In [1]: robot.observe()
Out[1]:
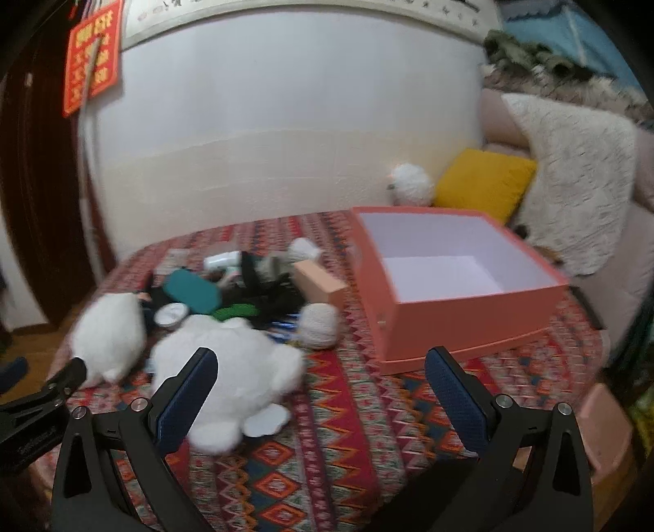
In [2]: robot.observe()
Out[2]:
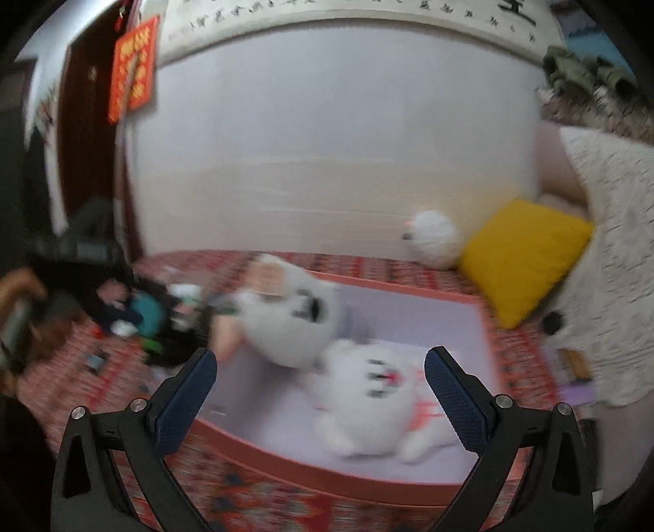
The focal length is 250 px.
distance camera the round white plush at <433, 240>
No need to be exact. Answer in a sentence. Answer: From the lens, the round white plush at <433, 240> is about 73 cm away.
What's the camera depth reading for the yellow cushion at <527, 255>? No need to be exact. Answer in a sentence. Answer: Relative to the camera, the yellow cushion at <527, 255> sits at a depth of 51 cm.
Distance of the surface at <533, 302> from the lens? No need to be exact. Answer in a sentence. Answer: In this image, the depth of the surface at <533, 302> is roughly 47 cm.
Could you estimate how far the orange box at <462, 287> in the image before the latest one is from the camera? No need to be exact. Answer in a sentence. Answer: Looking through the camera, the orange box at <462, 287> in the image before the latest one is about 47 cm away.
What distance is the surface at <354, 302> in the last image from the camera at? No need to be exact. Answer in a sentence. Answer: The depth of the surface at <354, 302> in the last image is 44 cm.
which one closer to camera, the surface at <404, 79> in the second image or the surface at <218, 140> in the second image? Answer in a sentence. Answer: In the comparison between the surface at <404, 79> in the second image and the surface at <218, 140> in the second image, the closer to the camera is the surface at <404, 79> in the second image.
